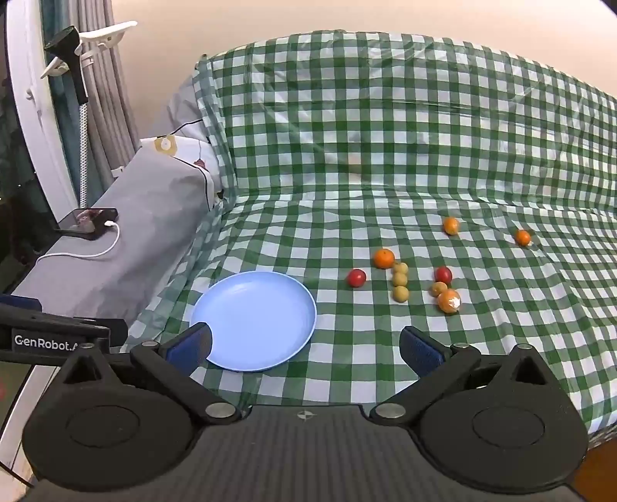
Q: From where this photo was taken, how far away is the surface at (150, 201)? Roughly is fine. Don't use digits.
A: fifty-one centimetres
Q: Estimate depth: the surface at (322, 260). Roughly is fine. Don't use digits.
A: fifty-six centimetres
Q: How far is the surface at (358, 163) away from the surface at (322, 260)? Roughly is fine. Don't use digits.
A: thirty-two centimetres
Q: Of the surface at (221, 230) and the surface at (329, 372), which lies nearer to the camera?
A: the surface at (329, 372)
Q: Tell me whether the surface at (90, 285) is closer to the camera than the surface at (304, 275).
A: yes
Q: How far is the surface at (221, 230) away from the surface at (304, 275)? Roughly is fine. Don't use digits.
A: twenty-four centimetres
